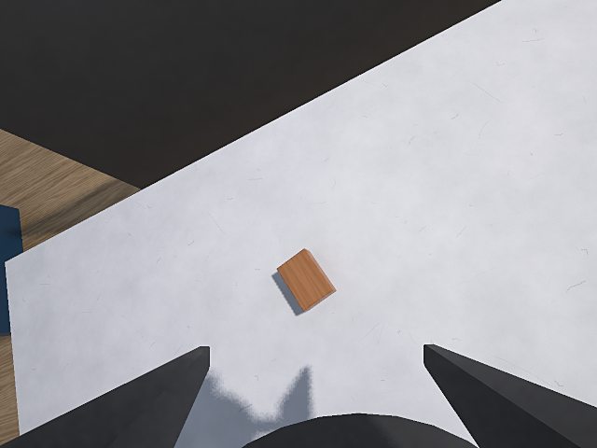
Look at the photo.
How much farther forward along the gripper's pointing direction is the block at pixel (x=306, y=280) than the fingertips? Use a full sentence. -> Only counting the approach direction, the block at pixel (x=306, y=280) is forward of the fingertip plane by 7.4 inches.
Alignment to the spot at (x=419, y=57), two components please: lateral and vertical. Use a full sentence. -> To line the gripper up with the spot at (x=419, y=57), it should move 5.7 inches to the right and 10.6 inches up.
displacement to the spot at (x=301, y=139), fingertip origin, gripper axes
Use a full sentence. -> To bring the fingertips to the spot at (x=301, y=139), the gripper must move 0.1 inches to the left, 6.7 inches up and 10.3 inches forward.
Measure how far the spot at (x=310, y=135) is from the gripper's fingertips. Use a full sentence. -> The distance separating the spot at (x=310, y=135) from the fingertips is 12.3 inches.
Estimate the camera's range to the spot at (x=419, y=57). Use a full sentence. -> The camera is separated from the spot at (x=419, y=57) by 15.5 inches.
